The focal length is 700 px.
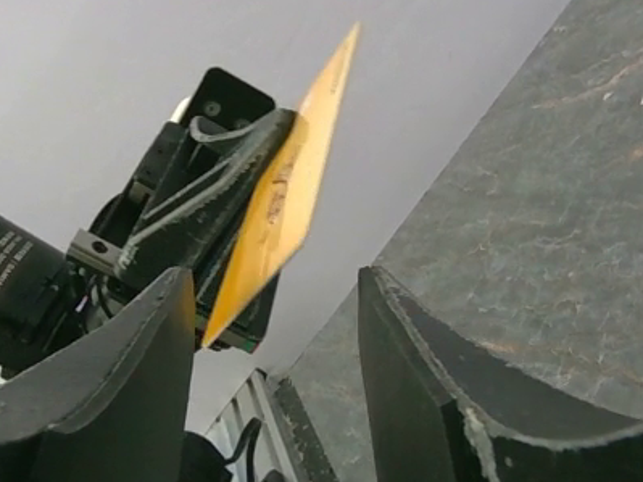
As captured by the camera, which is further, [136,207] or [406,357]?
[136,207]

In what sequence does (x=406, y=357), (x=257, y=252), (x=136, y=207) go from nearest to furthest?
(x=406, y=357) < (x=257, y=252) < (x=136, y=207)

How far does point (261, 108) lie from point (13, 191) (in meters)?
0.478

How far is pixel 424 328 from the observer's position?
0.107m

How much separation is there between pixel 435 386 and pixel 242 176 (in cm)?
13.9

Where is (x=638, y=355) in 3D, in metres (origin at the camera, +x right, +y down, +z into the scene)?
(0.174, 0.063, 0.397)

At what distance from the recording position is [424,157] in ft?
2.724

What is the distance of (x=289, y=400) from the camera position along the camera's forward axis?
728mm

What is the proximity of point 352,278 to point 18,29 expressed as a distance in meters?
0.462

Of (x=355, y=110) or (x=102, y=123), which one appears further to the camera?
(x=355, y=110)

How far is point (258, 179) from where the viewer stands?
0.694 ft

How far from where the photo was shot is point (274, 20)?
0.756 meters

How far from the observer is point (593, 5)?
69.9cm

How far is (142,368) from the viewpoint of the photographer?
0.092m

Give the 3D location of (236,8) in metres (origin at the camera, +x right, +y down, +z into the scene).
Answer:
(-0.094, -0.254, 0.743)

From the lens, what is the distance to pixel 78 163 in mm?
737

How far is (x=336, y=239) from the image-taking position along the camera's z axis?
82.5 cm

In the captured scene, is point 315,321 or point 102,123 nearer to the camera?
point 102,123

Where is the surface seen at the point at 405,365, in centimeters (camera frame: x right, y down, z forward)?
(1.1, 1.6, 9.3)

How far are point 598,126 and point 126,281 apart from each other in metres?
0.445

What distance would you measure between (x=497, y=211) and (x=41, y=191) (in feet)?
1.548

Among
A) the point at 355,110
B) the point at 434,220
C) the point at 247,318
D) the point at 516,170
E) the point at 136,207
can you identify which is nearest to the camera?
the point at 247,318

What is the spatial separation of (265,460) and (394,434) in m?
0.609
